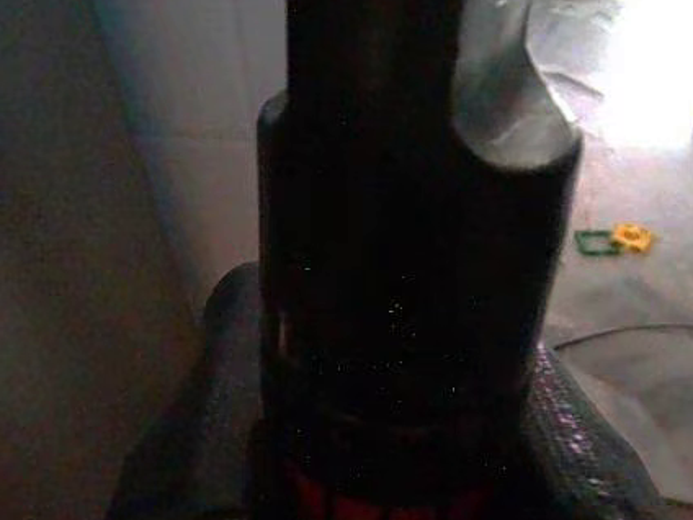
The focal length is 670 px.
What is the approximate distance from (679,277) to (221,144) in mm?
906

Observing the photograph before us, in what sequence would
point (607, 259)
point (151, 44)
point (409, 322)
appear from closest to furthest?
point (409, 322), point (151, 44), point (607, 259)

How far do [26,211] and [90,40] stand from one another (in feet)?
0.537

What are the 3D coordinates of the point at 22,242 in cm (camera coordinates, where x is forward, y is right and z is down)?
(48.3, -24.0, -1.3)

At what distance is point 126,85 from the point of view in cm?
66.7

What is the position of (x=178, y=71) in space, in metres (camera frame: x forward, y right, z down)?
(0.641, -0.162, -0.182)

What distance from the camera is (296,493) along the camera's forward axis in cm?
6.4

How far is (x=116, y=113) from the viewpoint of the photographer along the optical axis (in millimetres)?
595

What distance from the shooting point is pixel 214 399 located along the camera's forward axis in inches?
2.60

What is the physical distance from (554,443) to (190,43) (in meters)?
0.618

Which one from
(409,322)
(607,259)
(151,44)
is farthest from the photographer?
(607,259)

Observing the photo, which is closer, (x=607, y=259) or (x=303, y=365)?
(x=303, y=365)

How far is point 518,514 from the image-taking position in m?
0.062

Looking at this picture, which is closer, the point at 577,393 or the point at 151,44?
the point at 577,393

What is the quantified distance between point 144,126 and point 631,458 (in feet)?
2.270

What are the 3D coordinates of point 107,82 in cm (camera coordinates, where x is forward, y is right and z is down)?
(58.1, -21.1, -15.6)

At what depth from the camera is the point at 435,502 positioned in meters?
0.062

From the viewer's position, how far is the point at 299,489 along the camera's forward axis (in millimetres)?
64

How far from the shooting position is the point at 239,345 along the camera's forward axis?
0.073 m

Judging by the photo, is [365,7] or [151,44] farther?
[151,44]

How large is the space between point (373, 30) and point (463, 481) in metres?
0.041

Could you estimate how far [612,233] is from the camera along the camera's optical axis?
1321 millimetres
